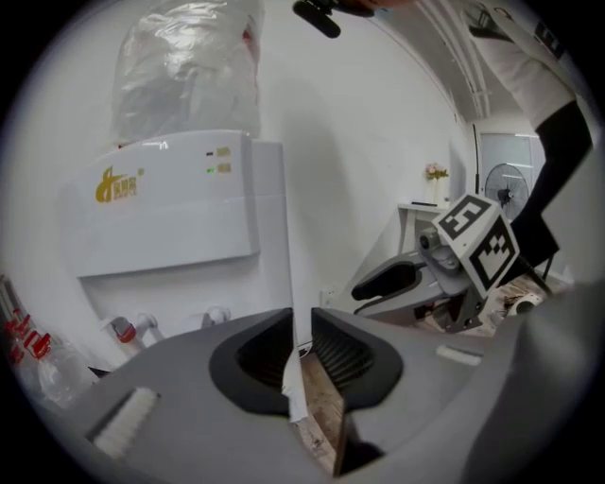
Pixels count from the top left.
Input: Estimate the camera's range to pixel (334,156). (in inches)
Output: Looks like 17.5 in.
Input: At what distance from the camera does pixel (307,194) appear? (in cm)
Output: Looks like 43.9 cm.
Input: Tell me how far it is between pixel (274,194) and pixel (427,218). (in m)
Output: 0.766 m or so.
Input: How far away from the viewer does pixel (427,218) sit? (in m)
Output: 0.557 m, roughly.
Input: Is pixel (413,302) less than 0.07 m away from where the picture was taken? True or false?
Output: False.
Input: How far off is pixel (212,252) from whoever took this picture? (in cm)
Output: I'd say 10.2 cm.
